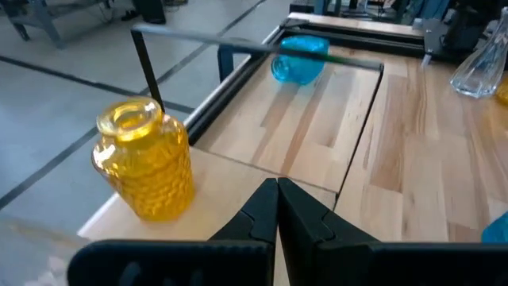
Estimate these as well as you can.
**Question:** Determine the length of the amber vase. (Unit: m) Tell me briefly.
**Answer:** Somewhere around 0.108m.

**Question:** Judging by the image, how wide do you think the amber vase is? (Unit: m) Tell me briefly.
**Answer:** roughly 0.073m

